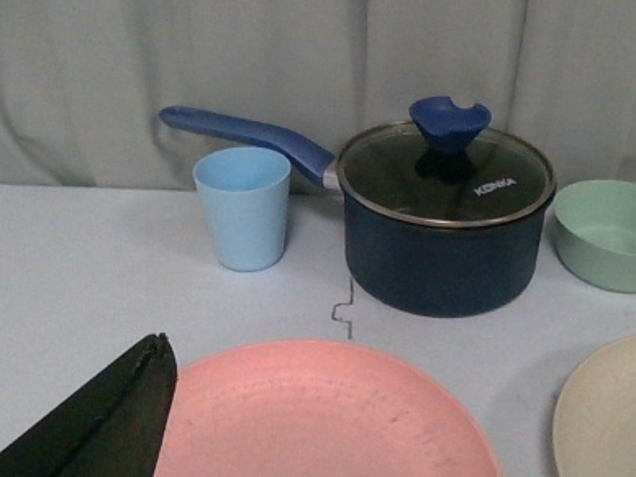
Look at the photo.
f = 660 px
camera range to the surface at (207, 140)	24.0in.
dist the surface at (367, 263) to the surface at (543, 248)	7.0in.
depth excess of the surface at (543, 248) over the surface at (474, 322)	3.0in.
